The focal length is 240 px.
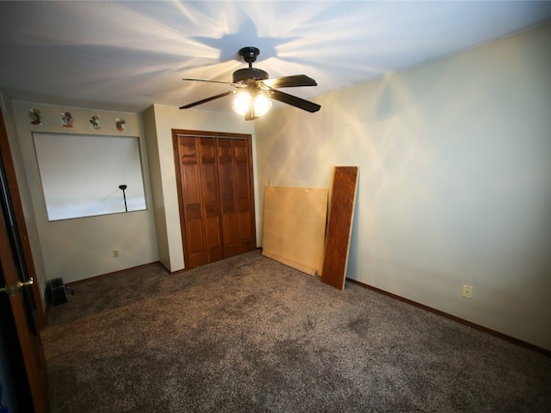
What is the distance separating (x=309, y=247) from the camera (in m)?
3.36

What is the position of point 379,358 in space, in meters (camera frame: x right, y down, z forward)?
(0.81, 1.18, 1.85)

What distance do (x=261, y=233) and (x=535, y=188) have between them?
3460 millimetres

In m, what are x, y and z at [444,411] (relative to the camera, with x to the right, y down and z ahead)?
(1.03, 1.24, 1.43)

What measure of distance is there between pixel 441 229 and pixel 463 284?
1.71 feet

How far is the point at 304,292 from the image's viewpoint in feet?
9.28

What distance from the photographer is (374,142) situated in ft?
8.59

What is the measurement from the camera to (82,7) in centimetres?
129

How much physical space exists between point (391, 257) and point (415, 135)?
1.30m

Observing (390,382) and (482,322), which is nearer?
(390,382)

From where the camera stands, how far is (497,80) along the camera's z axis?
1.83 m

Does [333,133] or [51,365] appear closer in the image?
[51,365]

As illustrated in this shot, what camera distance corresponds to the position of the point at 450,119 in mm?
2075

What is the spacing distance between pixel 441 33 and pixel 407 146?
94cm

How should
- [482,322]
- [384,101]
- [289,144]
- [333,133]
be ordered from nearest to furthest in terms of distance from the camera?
[482,322] → [384,101] → [333,133] → [289,144]

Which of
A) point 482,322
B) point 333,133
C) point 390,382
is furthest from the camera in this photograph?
point 333,133

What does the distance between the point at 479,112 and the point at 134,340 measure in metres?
3.54

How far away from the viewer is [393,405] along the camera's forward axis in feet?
4.86

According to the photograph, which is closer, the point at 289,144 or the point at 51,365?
the point at 51,365

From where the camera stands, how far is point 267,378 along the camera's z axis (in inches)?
67.4

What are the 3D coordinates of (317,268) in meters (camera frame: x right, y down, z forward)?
(0.57, 0.85, 3.26)

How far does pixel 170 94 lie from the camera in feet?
9.08

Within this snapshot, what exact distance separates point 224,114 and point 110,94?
152 cm
